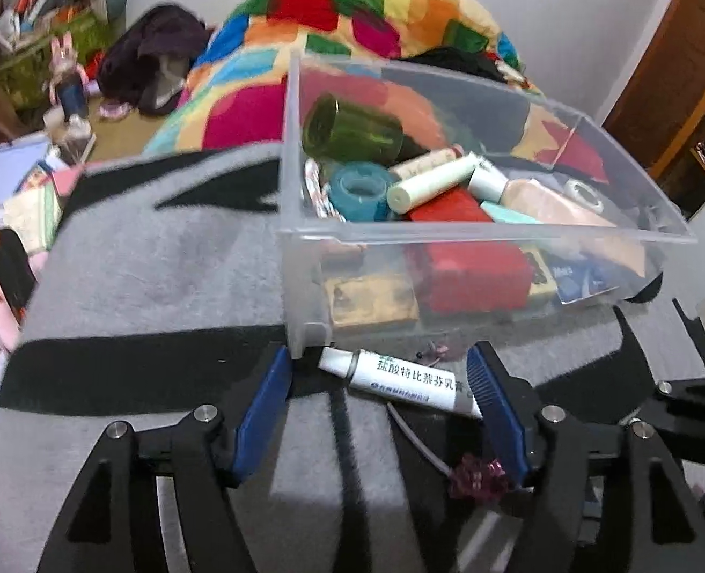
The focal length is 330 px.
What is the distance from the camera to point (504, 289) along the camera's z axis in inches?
4.88

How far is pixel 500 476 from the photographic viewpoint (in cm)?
10.5

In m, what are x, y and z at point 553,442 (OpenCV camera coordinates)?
(0.047, 0.039, 0.062)

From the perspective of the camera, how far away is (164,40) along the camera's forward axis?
0.52m

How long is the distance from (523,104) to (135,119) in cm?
84.3

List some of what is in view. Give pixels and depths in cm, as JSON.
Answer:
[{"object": "teal tape roll", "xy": [359, 189], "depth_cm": 18.3}, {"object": "red box", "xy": [467, 272], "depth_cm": 10.6}, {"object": "green bottle", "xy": [354, 132], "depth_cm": 17.4}, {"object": "small magenta hair clip", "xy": [475, 476], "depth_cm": 10.7}, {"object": "white ointment tube", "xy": [408, 380], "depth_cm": 12.6}, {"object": "patchwork quilt", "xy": [359, 36], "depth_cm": 55.9}]

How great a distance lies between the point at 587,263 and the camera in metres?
0.12

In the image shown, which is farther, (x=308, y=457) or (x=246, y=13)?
(x=246, y=13)

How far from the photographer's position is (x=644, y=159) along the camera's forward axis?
4.407 feet

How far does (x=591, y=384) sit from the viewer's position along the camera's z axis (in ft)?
0.46

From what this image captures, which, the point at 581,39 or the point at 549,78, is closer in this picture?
the point at 581,39

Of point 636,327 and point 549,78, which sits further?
point 549,78

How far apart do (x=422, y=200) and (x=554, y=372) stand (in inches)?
4.67

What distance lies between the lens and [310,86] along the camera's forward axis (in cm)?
18.1

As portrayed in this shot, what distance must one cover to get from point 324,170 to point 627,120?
2440 millimetres

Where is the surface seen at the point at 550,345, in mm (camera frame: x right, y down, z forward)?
(107, 34, 155)

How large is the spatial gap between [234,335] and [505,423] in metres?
0.11

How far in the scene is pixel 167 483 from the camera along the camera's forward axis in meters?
0.10
